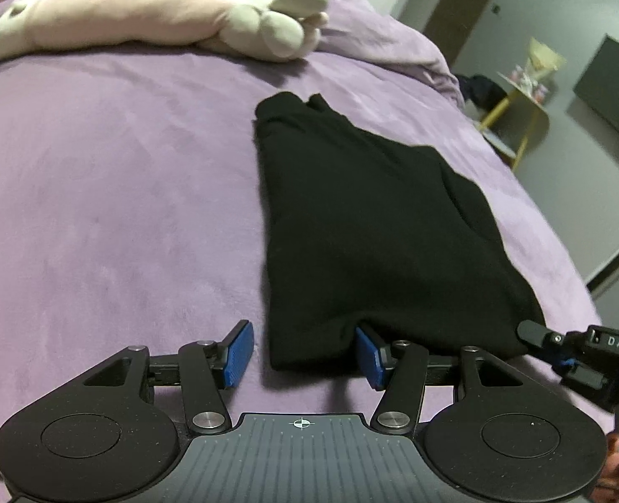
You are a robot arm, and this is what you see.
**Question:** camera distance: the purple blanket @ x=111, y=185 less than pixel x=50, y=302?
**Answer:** no

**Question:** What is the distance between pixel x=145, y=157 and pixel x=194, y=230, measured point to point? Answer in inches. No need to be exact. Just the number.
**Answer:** 4

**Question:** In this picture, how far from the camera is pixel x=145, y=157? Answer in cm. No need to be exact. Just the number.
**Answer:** 22

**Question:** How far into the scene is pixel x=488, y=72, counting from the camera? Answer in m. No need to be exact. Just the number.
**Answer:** 2.01

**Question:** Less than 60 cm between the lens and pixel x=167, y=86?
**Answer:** yes

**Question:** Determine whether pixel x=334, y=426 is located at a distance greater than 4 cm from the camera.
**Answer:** yes

